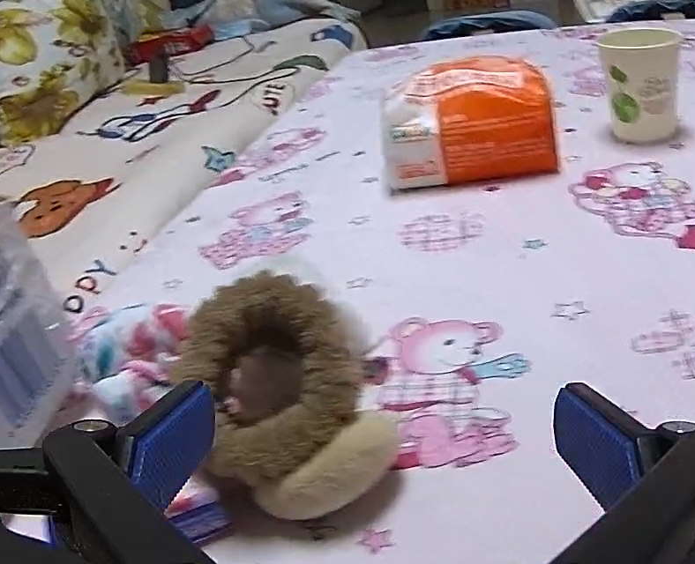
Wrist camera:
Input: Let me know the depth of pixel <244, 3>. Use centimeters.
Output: Approximately 162.3 cm.
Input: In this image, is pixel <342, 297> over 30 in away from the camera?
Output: No.
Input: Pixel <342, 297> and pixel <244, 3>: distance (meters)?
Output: Approximately 1.521 m.
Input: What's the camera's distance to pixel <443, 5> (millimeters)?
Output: Estimated at 3515 mm.
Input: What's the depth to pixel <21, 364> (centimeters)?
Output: It's 24.2 cm away.
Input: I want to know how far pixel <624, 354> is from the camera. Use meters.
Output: The depth is 0.240 m.
